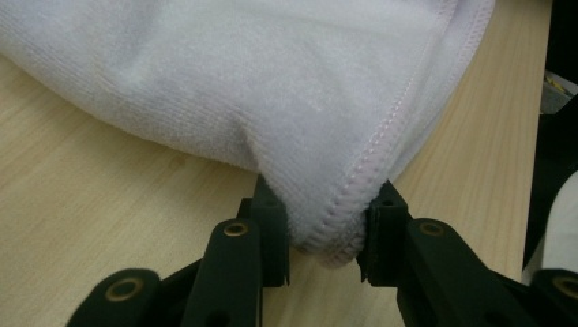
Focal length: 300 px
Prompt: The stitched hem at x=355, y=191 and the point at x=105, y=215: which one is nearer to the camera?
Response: Should be the stitched hem at x=355, y=191.

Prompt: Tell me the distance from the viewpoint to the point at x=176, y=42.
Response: I'd say 0.096 metres.

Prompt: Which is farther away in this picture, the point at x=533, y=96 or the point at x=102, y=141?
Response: The point at x=533, y=96.

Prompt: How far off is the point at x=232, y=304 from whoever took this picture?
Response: Roughly 0.050 metres from the viewpoint.

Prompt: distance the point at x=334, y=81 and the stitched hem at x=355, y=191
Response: 0.038 metres

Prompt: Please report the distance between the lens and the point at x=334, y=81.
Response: Looks like 0.097 metres.

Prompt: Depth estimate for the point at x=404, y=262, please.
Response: 0.074 metres.

